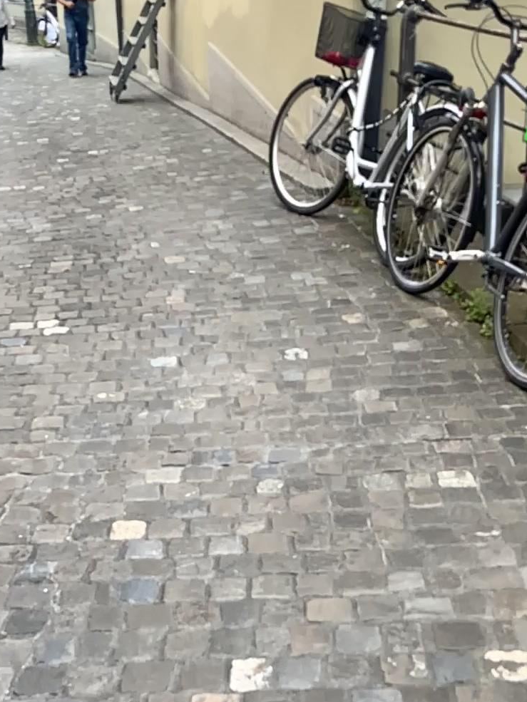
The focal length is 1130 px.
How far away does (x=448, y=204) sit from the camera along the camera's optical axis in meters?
4.43

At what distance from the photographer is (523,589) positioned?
2.52 metres

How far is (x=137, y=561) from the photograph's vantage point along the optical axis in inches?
106

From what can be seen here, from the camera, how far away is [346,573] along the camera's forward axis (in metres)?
2.62

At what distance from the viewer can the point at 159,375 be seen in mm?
3866

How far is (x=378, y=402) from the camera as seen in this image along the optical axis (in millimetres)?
3566

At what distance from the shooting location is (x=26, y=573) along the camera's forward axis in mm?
2659

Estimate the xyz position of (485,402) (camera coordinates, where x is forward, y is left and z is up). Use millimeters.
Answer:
(3519, -695, -160)

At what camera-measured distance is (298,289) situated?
469 cm

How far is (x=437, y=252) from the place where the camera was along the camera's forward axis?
4438 mm
